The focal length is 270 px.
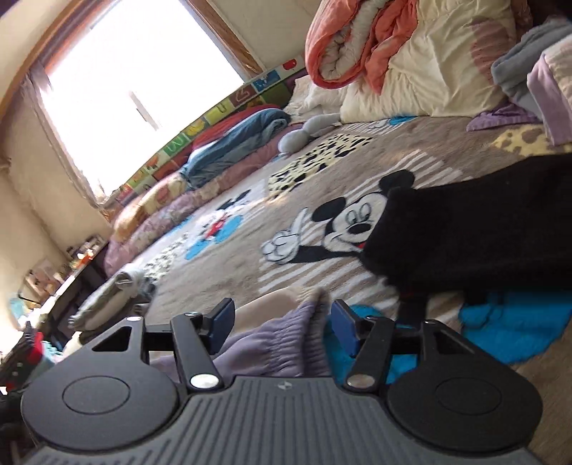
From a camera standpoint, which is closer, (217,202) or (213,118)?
(217,202)

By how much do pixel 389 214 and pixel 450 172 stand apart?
144mm

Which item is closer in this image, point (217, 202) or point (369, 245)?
point (369, 245)

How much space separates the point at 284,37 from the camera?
50.74 inches

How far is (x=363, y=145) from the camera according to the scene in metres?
0.528

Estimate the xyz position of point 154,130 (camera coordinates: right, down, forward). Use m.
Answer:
(-0.869, -0.748, 1.548)

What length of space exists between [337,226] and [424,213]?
0.139 metres

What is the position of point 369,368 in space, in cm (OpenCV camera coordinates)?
(2.3, 3.3, 6.1)

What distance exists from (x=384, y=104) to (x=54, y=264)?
2583mm

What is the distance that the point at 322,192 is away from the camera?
452 mm

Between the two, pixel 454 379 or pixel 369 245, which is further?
pixel 369 245

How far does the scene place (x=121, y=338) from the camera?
0.073 meters

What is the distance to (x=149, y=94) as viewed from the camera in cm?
145.6

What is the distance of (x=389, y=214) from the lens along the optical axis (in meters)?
0.215

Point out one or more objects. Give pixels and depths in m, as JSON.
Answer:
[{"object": "black garment", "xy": [464, 233], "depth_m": 0.166}]

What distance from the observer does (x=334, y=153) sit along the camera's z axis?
0.600 metres

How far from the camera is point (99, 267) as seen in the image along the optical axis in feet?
6.139

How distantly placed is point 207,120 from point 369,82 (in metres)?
1.159
